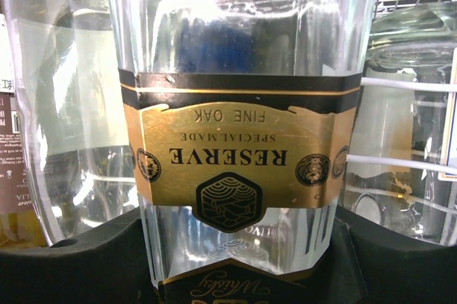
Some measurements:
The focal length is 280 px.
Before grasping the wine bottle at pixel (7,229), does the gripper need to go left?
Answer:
Yep
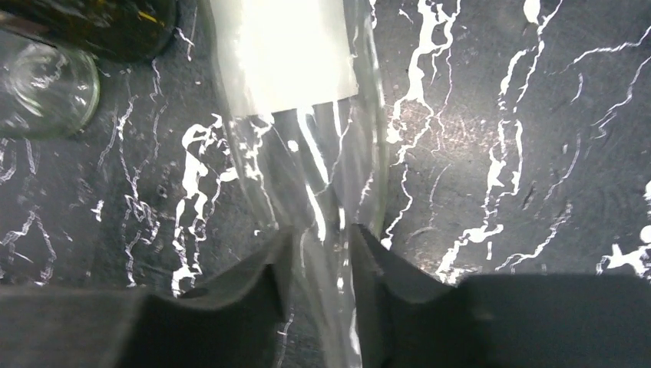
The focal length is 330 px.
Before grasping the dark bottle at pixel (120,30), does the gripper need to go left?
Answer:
Yep
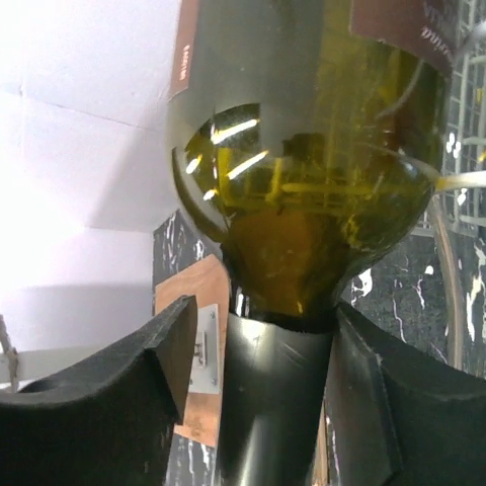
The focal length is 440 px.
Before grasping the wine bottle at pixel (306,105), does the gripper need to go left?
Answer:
Nope
